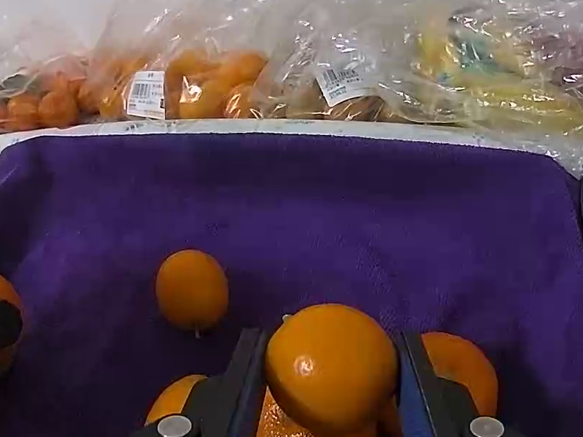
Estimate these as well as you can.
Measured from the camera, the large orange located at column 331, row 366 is 0.101 metres away.
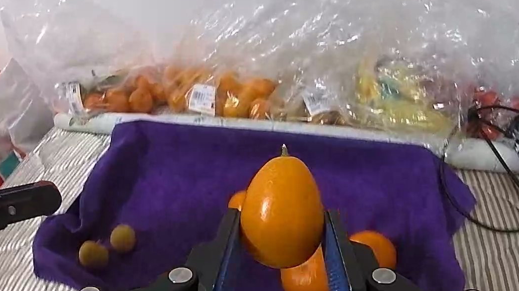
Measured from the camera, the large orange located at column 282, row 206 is 0.102 metres away.
